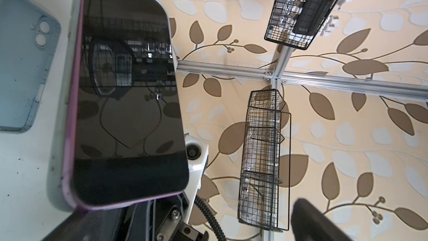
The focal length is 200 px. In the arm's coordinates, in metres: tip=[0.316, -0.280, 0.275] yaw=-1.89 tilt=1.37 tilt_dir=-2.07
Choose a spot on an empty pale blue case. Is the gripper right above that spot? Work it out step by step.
Empty pale blue case: pixel (6, 63)
Going straight down, the gripper lands at: (144, 201)
Offset right in the picture ≈ 0.119 m (as if seen from straight overhead; perspective puts the point's pixel left of the landing spot)
Offset up in the picture ≈ -0.012 m (as if seen from straight overhead; perspective puts the point's pixel above the landing spot)
Picture right, in the arm's axes = (cos(yaw), sin(yaw)) = (cos(-1.89), sin(-1.89)) = (-0.314, -0.949)
Picture up, in the arm's axes = (-sin(yaw), cos(yaw)) = (0.949, -0.314)
Move = offset right × picture right + offset up × picture up = 0.119 × (-0.314, -0.949) + (-0.012) × (0.949, -0.314) = (-0.049, -0.109) m
New position = tip + move = (0.316, -0.280) + (-0.049, -0.109) = (0.267, -0.389) m
Distance to move = √((-0.049)² + (-0.109)²) = 0.120 m
Lined up (within 0.02 m)? 0.120 ≥ 0.02, so no
